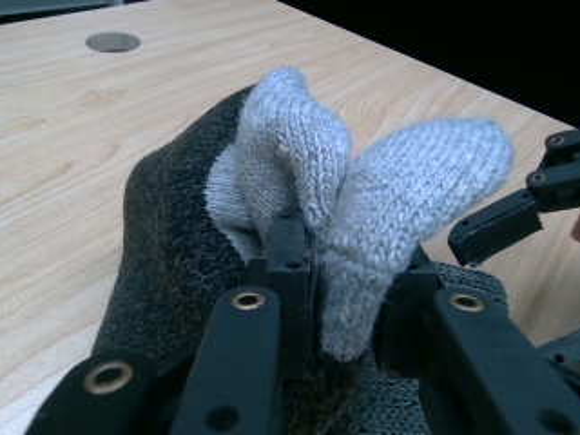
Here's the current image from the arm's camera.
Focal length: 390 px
Question: Distance of the point at column 241, row 386 from the lens?
Options: 3.2 cm | 5.2 cm | 8.4 cm
Answer: 5.2 cm

Question: the point at column 417, row 328 or the point at column 212, row 381 nearer to camera
Options: the point at column 417, row 328 | the point at column 212, row 381
Answer: the point at column 212, row 381

Question: what depth is the point at column 521, row 392 at
Options: 5.1 cm | 8.5 cm
Answer: 5.1 cm

Question: Depth to the point at column 392, row 299, please.
Options: 7.8 cm | 11.6 cm | 3.6 cm | 5.3 cm
Answer: 7.8 cm

Question: So which is further, the point at column 334, row 151 or the point at column 570, row 401?
Options: the point at column 570, row 401 | the point at column 334, row 151
Answer: the point at column 334, row 151

